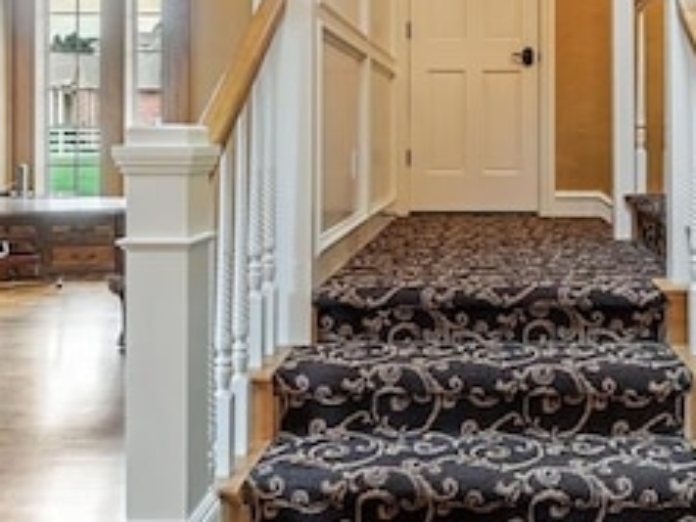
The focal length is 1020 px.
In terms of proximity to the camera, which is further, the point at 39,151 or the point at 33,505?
the point at 39,151

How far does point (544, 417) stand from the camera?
98.1 inches

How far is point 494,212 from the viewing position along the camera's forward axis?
523cm

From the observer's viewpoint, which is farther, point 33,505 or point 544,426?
point 33,505

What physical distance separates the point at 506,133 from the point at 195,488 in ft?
11.6

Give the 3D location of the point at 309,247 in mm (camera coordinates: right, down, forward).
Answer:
(-94, -42, 2823)

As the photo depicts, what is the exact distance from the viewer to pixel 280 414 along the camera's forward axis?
8.44ft

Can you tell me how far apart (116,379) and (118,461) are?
3.96 ft

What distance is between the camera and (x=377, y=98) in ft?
14.4

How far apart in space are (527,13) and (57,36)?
4.59 metres

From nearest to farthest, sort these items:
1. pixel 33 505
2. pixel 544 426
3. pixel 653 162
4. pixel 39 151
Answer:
pixel 544 426 → pixel 33 505 → pixel 653 162 → pixel 39 151

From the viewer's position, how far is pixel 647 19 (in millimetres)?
5092

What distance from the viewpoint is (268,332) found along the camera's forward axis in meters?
2.66

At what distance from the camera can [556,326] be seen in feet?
9.13

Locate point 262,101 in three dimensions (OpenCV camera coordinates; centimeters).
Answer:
(-21, -41, 260)

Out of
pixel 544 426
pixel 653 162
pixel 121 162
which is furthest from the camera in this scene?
pixel 653 162

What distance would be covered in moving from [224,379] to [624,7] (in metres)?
2.48

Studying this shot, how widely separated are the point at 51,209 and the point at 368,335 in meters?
3.56

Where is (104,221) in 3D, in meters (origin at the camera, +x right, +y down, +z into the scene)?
(-1.38, -0.25, 6.14)

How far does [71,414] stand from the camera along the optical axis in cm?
442

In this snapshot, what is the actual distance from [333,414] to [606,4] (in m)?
3.42

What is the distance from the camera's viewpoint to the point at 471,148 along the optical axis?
5247 millimetres
